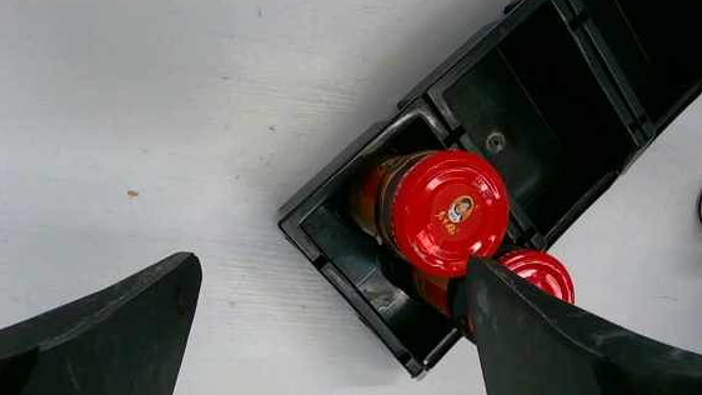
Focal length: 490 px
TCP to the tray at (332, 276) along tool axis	8cm.
